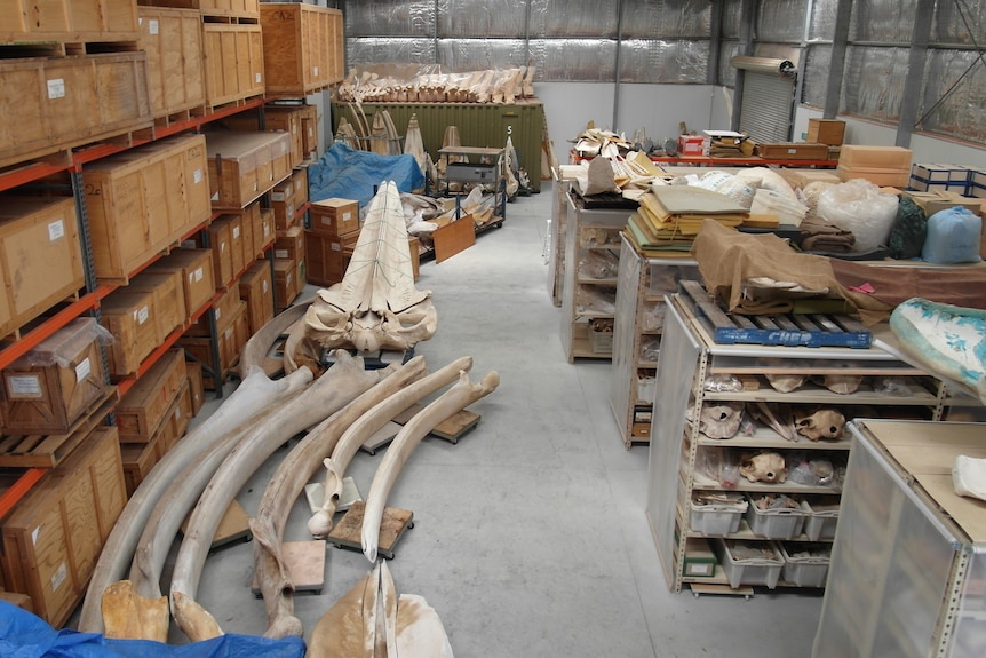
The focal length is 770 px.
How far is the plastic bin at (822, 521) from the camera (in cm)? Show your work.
Edges: (821, 495), (821, 541)
Real size ≈ 28.5 cm
Size in pixels = 541 - 495 = 46 px
Depth = focal length * real size / size in pixels = 770 * 28.5 / 46 = 477.1 cm
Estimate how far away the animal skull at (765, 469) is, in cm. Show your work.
Edges: (739, 467), (786, 467)
Real size ≈ 28.3 cm
Size in pixels = 786 - 739 = 47 px
Depth = focal length * real size / size in pixels = 770 * 28.3 / 47 = 463.6 cm
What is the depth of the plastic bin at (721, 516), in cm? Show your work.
Edges: (689, 512), (746, 512)
Real size ≈ 34.8 cm
Size in pixels = 746 - 689 = 57 px
Depth = focal length * real size / size in pixels = 770 * 34.8 / 57 = 470.1 cm
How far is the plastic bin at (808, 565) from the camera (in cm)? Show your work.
Edges: (779, 548), (830, 548)
Real size ≈ 32.7 cm
Size in pixels = 830 - 779 = 51 px
Depth = focal length * real size / size in pixels = 770 * 32.7 / 51 = 493.7 cm
